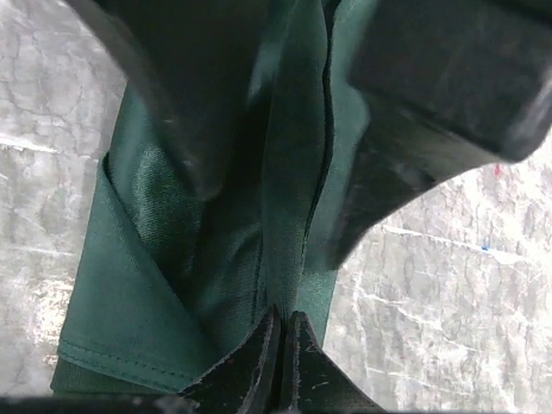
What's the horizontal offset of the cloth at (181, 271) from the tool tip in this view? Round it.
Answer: 4 cm to the left
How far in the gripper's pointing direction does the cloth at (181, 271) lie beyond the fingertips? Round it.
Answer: 3 cm
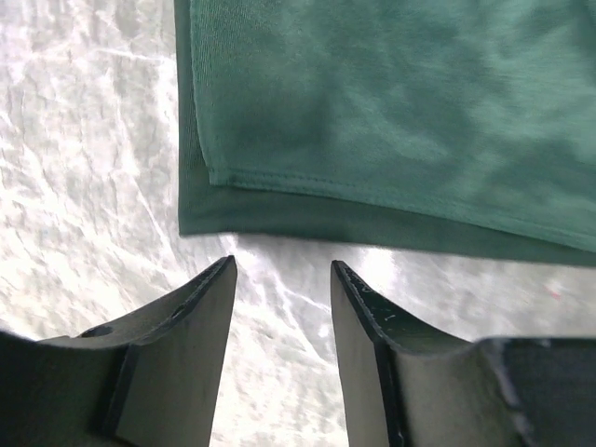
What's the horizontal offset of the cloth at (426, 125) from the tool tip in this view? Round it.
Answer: 6 cm to the right
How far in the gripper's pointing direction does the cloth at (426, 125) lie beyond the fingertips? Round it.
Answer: 5 cm
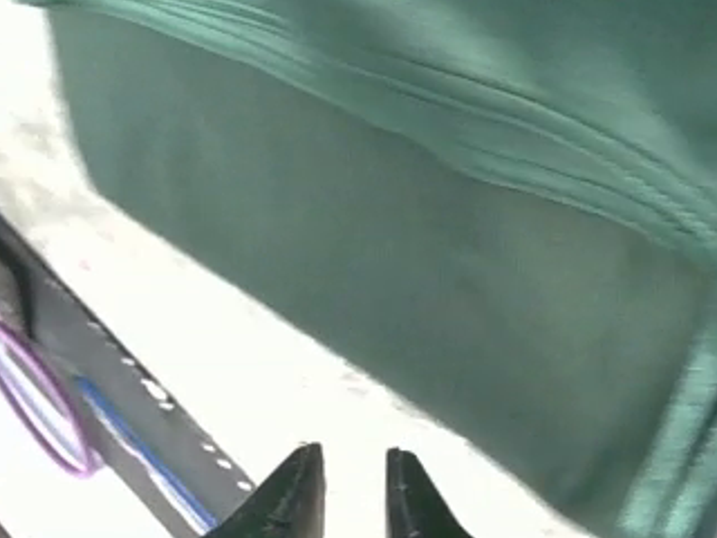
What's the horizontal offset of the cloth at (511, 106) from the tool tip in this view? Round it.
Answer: 3 cm to the right
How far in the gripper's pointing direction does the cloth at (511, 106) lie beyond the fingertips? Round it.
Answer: 6 cm
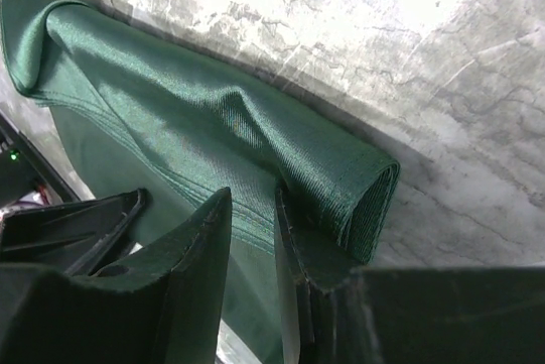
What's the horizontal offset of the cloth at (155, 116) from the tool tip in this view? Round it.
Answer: 4 cm to the left
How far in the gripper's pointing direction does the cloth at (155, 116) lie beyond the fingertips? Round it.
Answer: 4 cm
